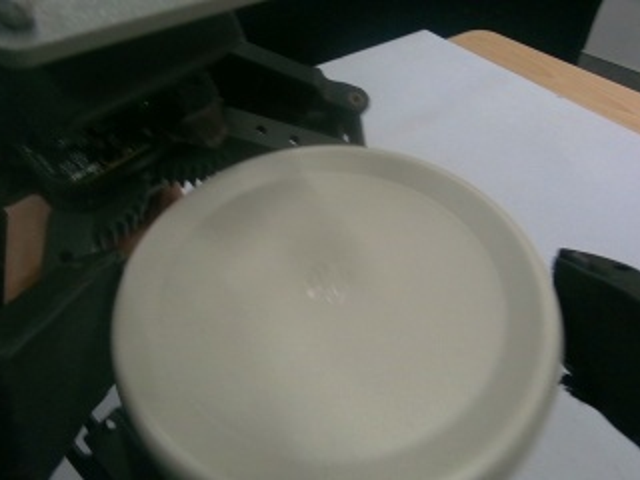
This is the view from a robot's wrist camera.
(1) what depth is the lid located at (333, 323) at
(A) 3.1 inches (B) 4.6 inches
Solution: A
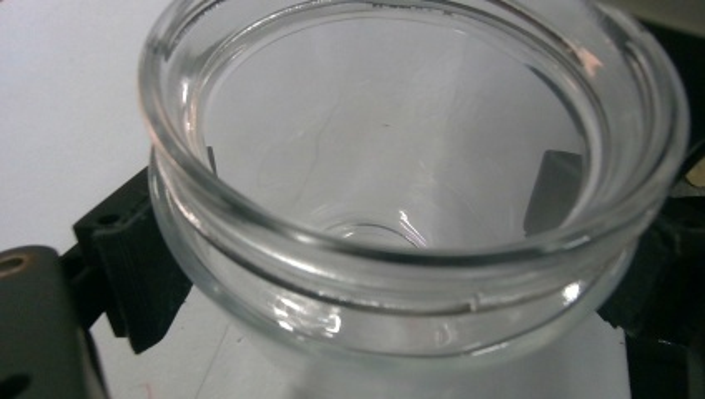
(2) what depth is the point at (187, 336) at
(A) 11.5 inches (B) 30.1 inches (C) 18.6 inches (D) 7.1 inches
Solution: D
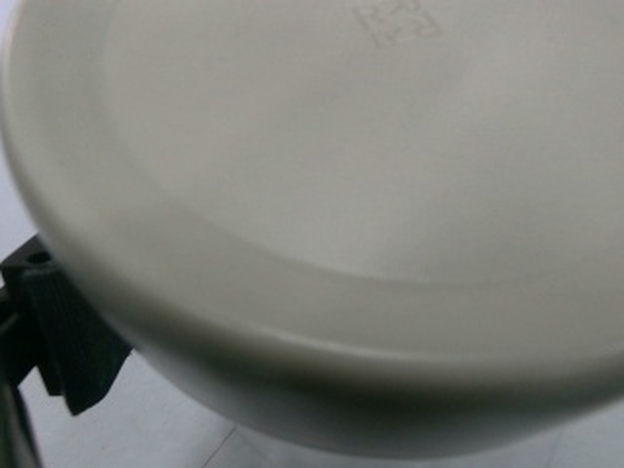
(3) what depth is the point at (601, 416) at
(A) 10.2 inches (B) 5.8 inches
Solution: B
